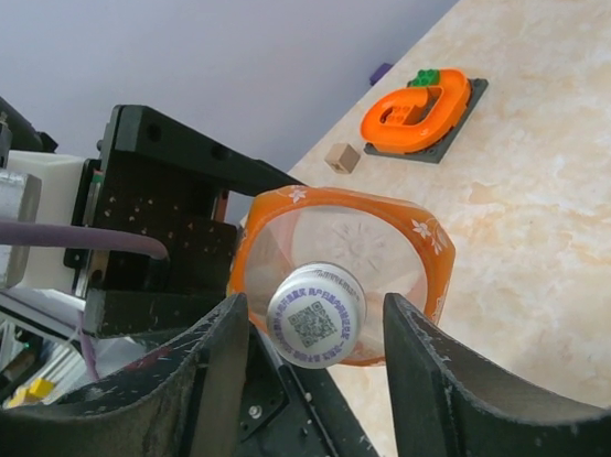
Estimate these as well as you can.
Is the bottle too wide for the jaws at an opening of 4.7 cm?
yep
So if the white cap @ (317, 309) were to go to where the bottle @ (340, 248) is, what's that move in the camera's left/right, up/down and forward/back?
right: 0.8 cm, then up: 1.8 cm, then forward: 4.8 cm
